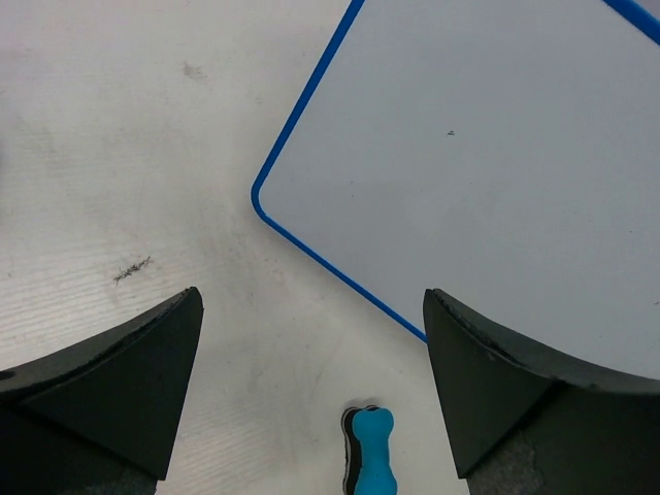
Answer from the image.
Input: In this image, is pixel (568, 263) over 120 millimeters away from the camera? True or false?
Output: True.
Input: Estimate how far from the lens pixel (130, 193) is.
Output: 30.6 centimeters.
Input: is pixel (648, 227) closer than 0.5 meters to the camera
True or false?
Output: True.
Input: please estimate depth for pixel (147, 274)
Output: 30.1 centimeters.
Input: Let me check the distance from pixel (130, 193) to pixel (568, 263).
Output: 30.8 centimeters.
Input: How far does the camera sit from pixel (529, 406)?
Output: 7.2 centimeters.
